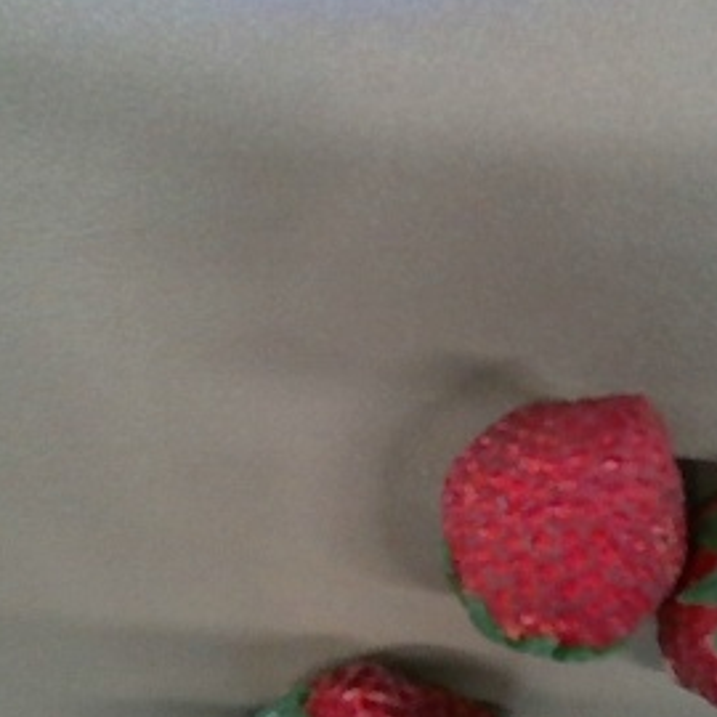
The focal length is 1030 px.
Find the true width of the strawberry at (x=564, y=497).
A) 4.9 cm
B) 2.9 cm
B
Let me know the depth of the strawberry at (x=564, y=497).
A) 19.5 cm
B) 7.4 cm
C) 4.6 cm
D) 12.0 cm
D
